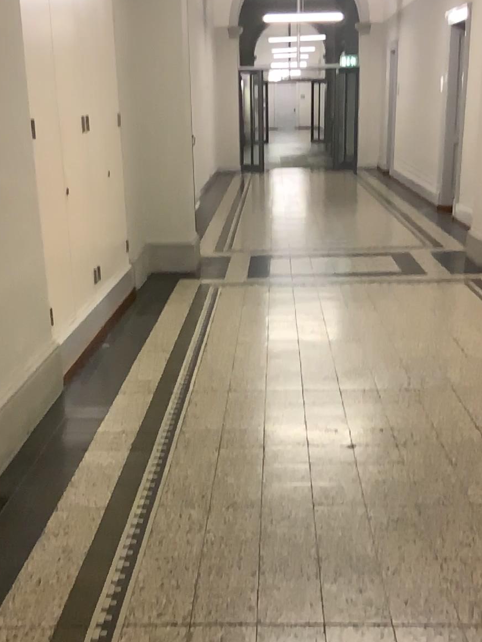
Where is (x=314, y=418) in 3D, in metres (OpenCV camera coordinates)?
(0.37, 0.49, 4.40)

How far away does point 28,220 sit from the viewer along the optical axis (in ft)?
14.5

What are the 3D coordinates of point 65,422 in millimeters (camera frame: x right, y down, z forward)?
(-886, 514, 4433)

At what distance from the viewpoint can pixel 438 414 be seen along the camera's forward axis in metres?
4.40

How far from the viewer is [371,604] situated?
271cm

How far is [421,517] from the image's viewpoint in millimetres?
3302

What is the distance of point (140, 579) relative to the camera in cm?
290

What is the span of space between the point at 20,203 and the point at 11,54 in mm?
688

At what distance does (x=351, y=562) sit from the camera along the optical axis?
2.98 meters

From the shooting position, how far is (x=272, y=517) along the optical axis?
11.0 feet

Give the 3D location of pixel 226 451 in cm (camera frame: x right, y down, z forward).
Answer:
(-6, 60, 402)

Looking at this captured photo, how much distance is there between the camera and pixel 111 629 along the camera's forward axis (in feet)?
8.55

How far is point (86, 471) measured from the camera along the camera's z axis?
12.5 ft
